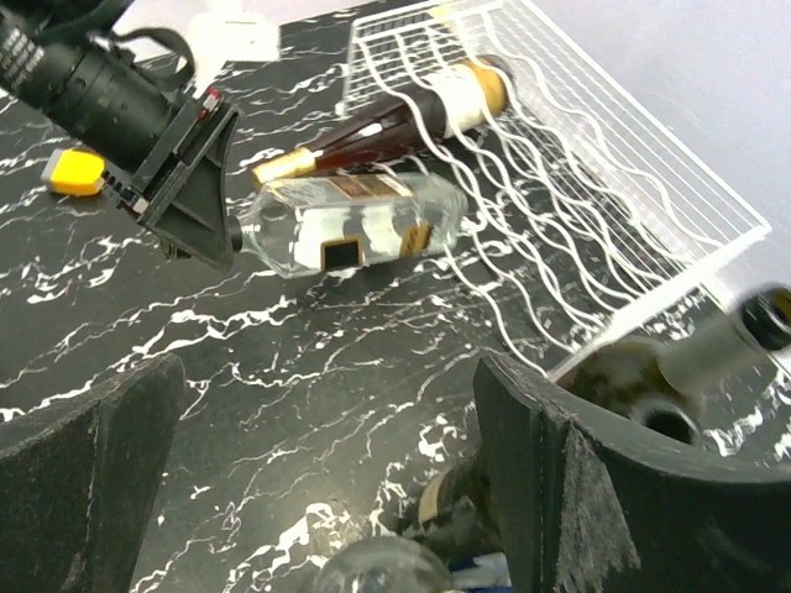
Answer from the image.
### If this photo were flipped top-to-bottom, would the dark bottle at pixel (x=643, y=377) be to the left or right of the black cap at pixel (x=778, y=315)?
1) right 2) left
2

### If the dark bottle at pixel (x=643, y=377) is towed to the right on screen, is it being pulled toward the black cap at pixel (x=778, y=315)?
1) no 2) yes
2

